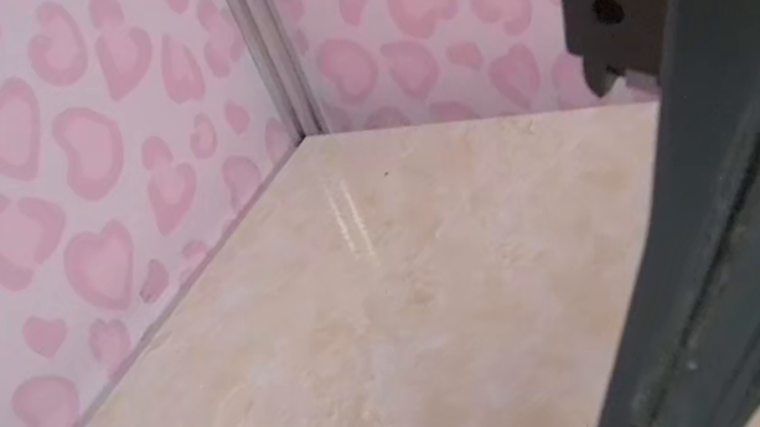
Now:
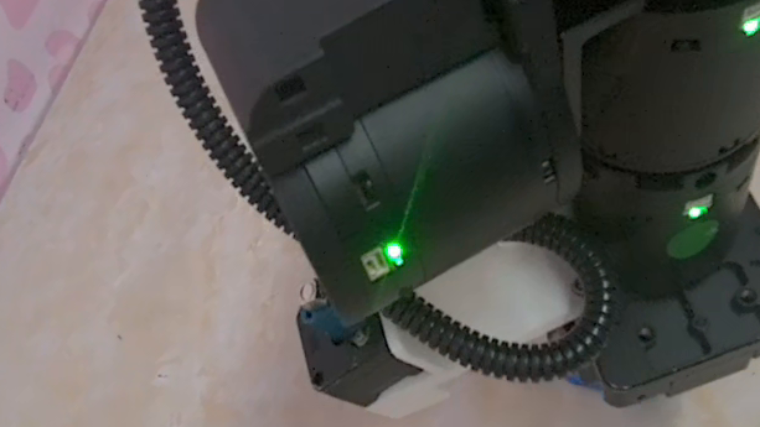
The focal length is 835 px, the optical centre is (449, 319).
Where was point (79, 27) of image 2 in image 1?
[213, 240]
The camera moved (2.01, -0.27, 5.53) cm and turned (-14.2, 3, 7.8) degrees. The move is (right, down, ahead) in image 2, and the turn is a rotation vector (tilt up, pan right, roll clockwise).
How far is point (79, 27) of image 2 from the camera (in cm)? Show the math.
In image 1: (213, 240)
Lens distortion: small, but non-square pixels can throw off triangulation
Depth by eye: about 71.8 cm
